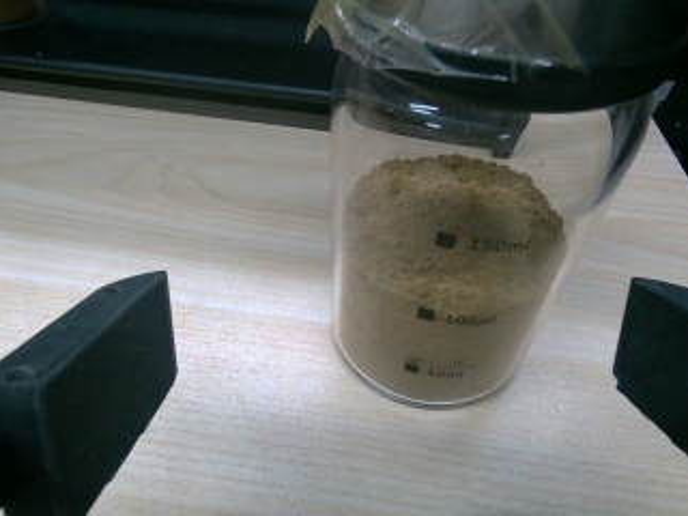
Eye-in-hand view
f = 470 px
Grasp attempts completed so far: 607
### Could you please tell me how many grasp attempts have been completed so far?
So far, 607 grasp attempts have been completed.

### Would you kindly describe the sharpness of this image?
Somewhat soft and slightly grainy.

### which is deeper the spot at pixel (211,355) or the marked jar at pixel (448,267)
spot at pixel (211,355)

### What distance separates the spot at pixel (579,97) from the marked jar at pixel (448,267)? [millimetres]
44

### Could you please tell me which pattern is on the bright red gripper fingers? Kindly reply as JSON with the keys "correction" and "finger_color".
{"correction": "The gripper fingers are not bright red; they are dark and look plain.", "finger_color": "black"}

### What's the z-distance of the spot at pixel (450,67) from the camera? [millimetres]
85

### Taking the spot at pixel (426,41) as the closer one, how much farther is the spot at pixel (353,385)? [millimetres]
69

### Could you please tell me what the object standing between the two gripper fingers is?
It is a clear container with volume markings, partly filled with a brown powder.

